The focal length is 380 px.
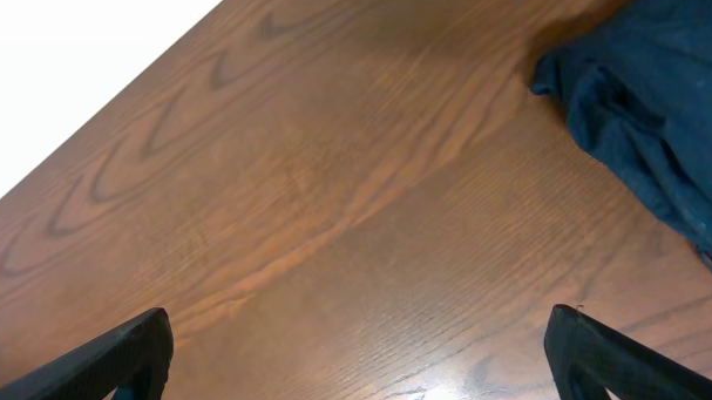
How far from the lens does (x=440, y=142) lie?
1.315 ft

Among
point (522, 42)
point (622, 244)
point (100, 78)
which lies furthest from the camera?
point (100, 78)

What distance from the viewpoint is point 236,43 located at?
48.3cm

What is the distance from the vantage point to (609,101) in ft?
1.065

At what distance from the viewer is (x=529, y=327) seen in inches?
14.22

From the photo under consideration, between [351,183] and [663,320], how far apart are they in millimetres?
316

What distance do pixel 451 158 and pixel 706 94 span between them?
0.696ft

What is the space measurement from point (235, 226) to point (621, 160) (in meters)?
0.404

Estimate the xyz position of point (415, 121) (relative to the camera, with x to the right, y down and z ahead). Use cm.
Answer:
(6.5, -8.5, 41.0)

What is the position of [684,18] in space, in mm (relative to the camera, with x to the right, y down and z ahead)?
(289, -160, 332)

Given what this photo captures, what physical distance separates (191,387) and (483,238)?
0.385 meters

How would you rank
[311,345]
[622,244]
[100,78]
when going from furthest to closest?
[100,78], [311,345], [622,244]

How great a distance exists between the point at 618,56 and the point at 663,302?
219 millimetres

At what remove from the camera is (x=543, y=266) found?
1.190ft

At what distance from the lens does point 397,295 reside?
39.9 cm

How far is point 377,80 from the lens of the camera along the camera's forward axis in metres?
0.427

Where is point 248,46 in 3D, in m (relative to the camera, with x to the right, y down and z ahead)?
(-0.136, -0.194, 0.478)

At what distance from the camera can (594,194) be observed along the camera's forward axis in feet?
1.168

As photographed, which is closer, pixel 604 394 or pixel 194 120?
pixel 604 394

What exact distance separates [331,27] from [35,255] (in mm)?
531

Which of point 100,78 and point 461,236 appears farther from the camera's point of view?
point 100,78

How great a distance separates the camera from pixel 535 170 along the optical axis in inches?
14.66

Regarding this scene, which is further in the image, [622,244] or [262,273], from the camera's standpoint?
[262,273]
